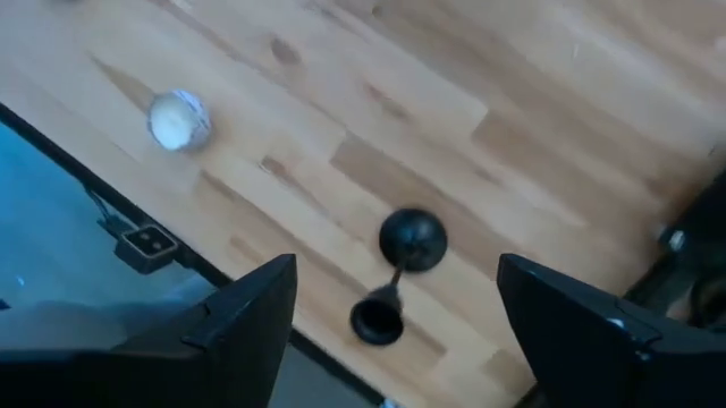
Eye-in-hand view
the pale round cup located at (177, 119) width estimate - 7 centimetres
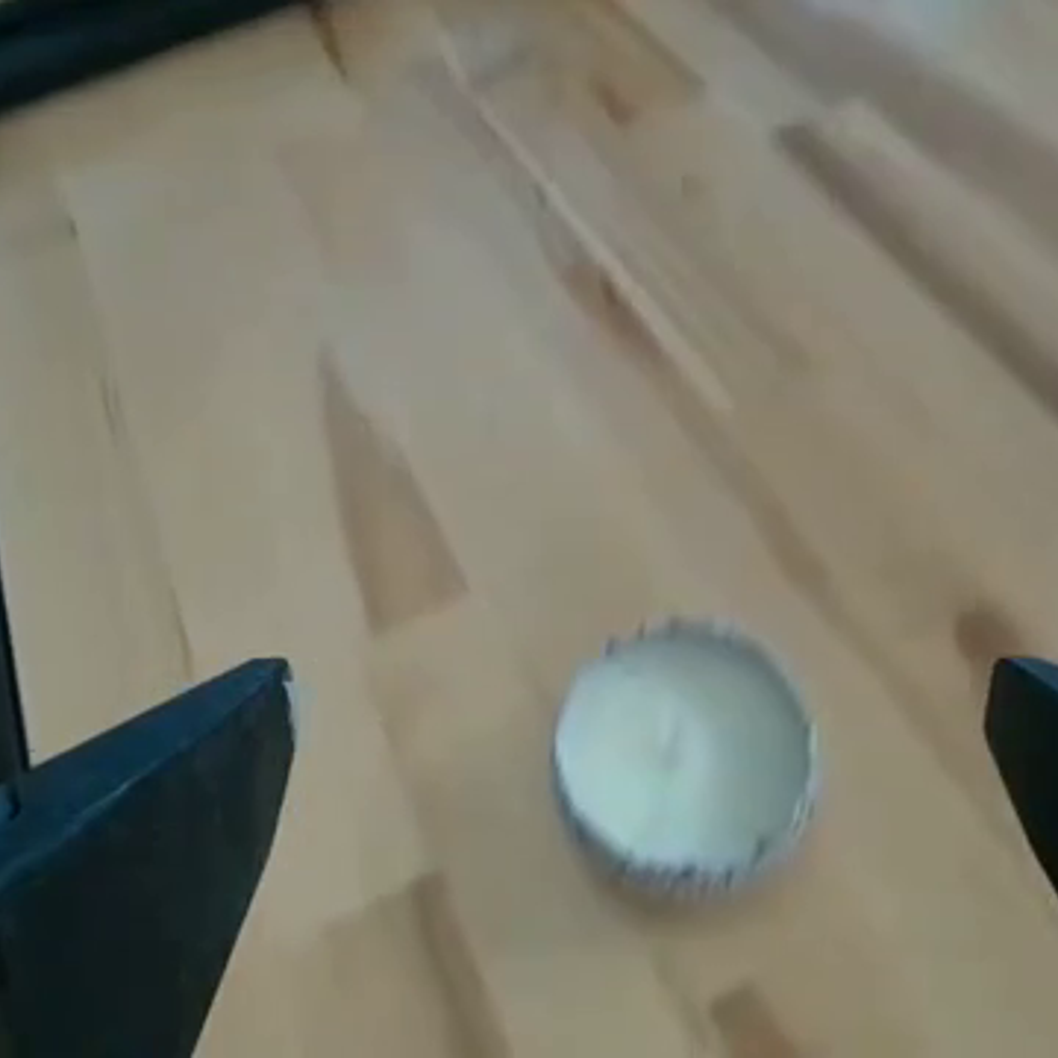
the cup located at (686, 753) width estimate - 6 centimetres
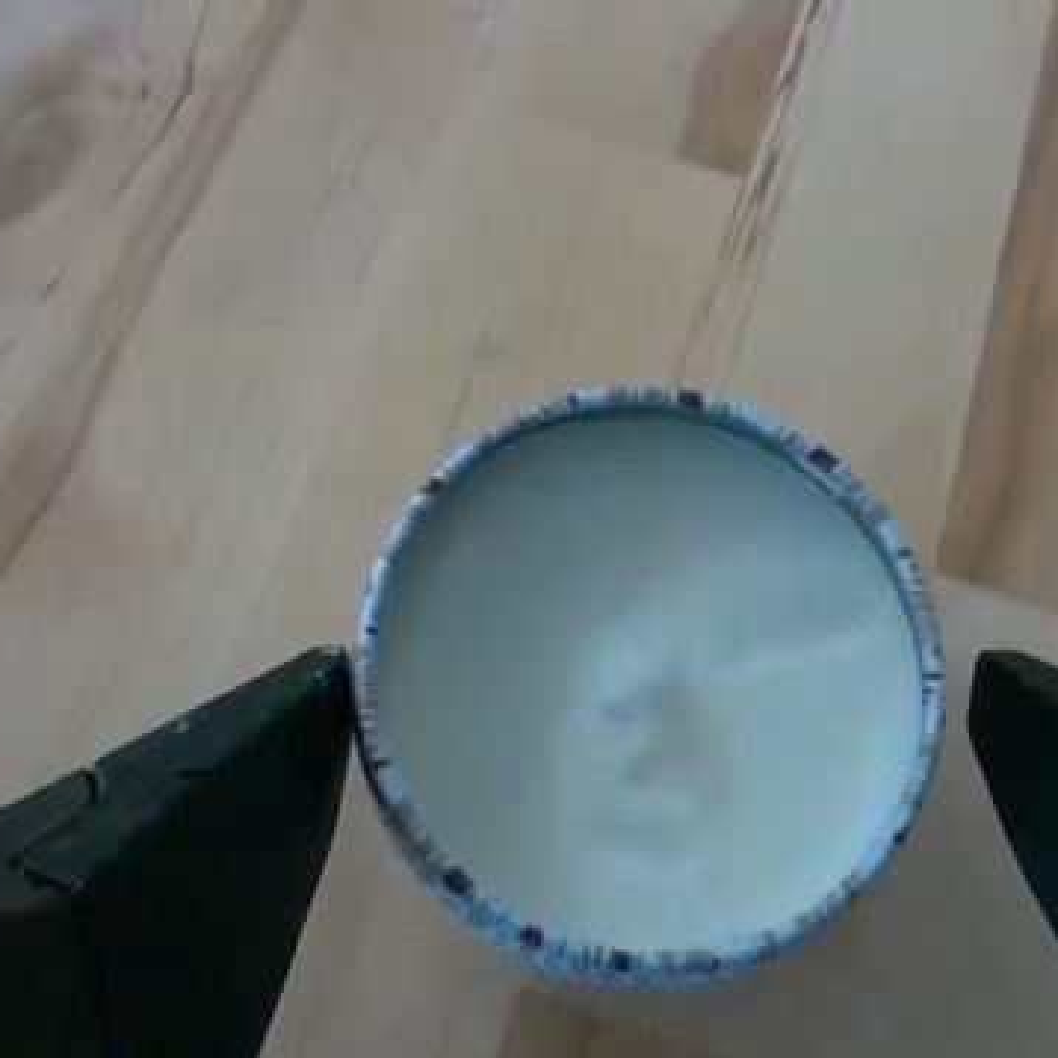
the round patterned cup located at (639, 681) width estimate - 6 centimetres
